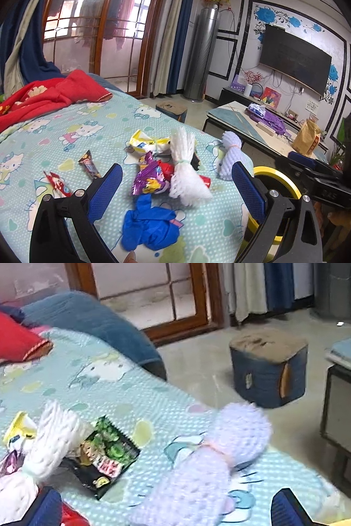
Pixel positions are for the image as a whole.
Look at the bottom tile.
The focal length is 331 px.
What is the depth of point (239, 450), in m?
0.250
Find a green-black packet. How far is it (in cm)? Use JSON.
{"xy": [108, 456], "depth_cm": 29.4}
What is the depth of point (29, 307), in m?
1.437
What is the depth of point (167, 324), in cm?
214.6
